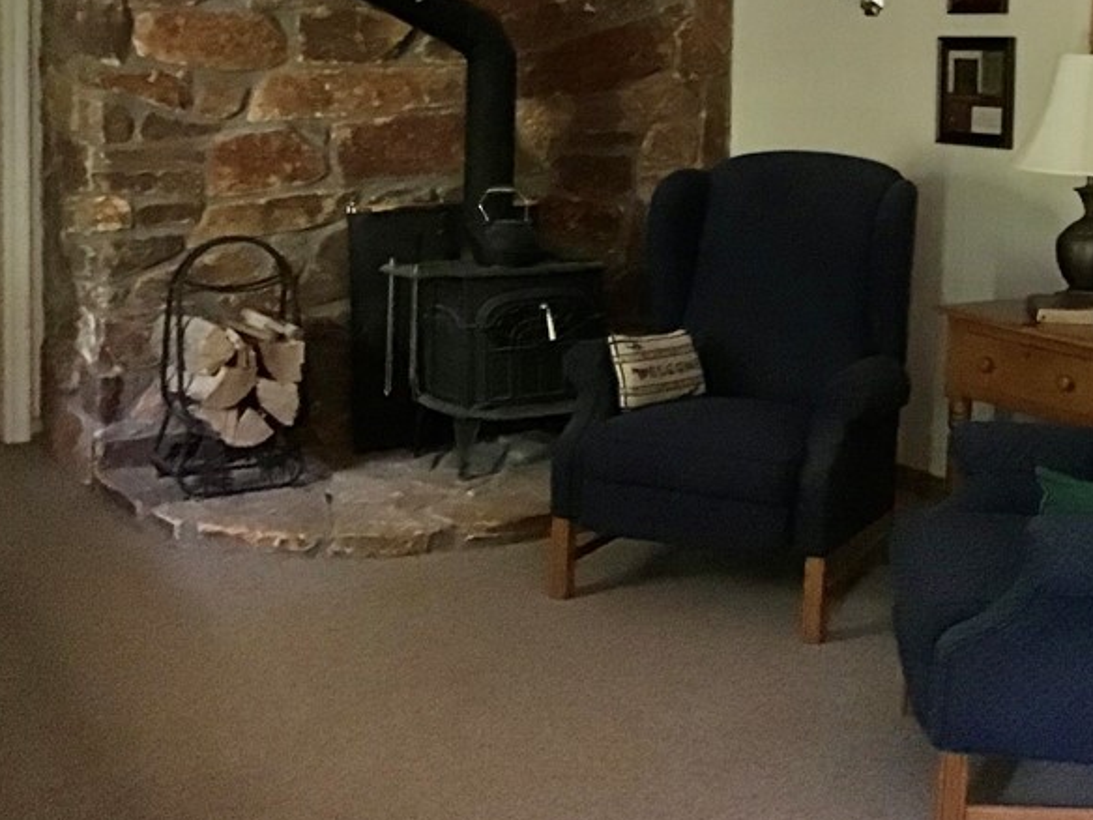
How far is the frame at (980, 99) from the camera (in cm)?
493.3
